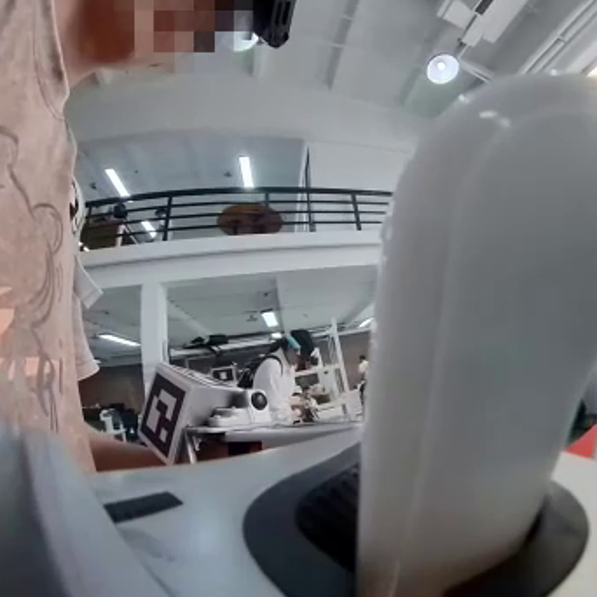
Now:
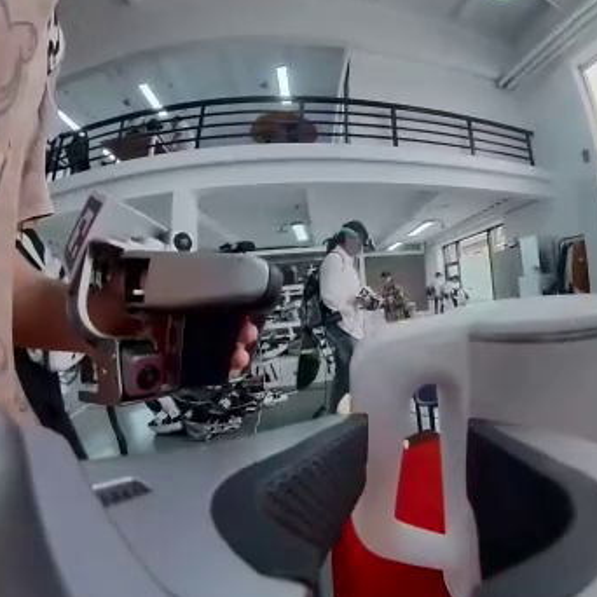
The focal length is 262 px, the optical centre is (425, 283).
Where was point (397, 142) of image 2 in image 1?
[360, 226]
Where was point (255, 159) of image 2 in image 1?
[224, 251]
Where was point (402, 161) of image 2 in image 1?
[365, 244]
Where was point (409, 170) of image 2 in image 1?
[372, 252]
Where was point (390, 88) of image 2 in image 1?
[347, 172]
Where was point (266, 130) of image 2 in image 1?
[232, 220]
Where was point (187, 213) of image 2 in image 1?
[157, 305]
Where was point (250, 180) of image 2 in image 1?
[219, 272]
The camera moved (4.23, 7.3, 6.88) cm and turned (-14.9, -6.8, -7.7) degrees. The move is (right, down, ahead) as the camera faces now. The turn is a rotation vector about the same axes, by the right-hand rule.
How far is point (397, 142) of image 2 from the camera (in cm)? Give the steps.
Match in image 1: (360, 226)
Lens distortion: too large to triangulate
Depth ≈ 295.1 cm
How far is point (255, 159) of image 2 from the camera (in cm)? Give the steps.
Match in image 1: (224, 251)
Lens distortion: too large to triangulate
Depth ≈ 225.4 cm
